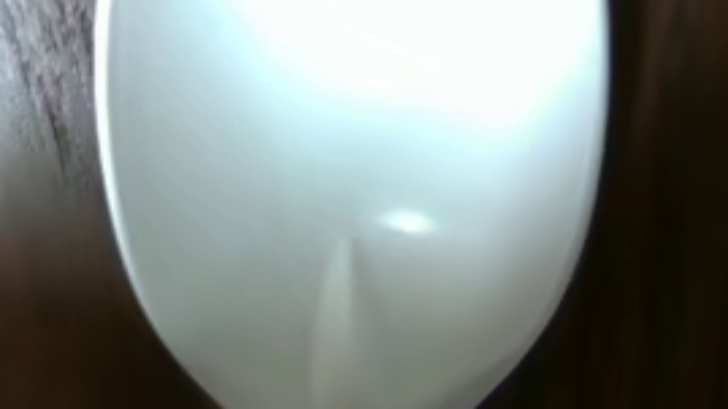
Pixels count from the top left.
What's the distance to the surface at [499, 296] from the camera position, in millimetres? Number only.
76
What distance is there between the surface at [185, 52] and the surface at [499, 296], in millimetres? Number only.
33
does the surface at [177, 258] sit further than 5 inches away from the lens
no
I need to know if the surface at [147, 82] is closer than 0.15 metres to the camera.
yes
